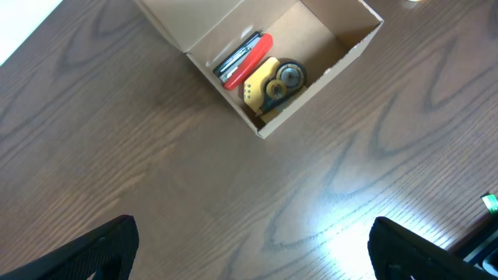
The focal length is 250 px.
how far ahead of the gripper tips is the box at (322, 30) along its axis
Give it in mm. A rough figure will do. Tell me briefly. 350 mm.
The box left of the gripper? no
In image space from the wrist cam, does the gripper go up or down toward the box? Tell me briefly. Move the hand up.
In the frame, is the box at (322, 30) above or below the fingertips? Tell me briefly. The box at (322, 30) appears above the fingertips in the frame.
